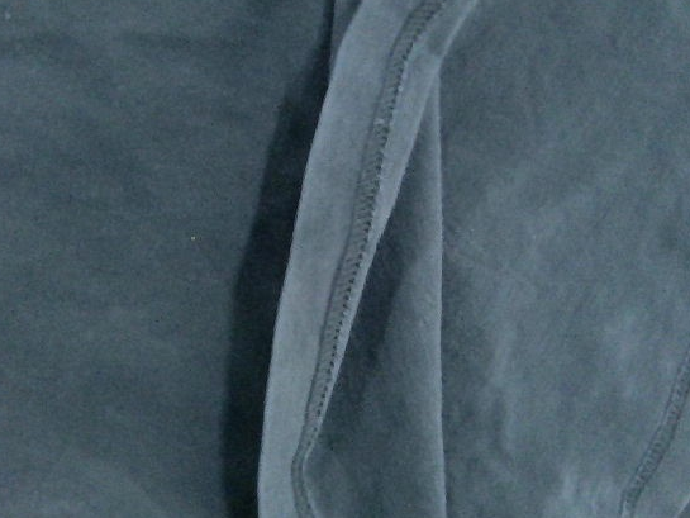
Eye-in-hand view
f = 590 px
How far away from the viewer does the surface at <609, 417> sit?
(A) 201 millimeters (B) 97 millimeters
(A) 201 millimeters
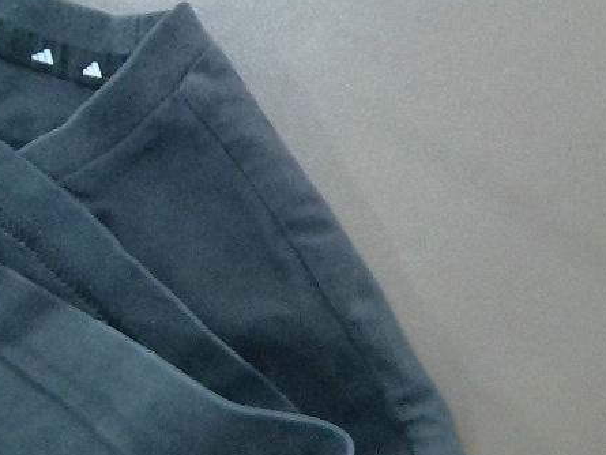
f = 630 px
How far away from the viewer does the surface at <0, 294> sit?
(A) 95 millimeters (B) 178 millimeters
(B) 178 millimeters
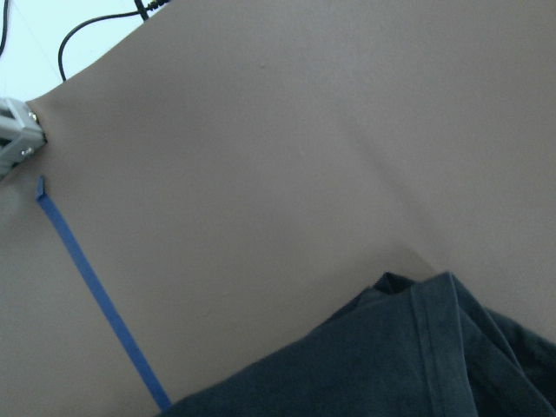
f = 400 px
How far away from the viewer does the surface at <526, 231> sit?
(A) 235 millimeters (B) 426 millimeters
(A) 235 millimeters
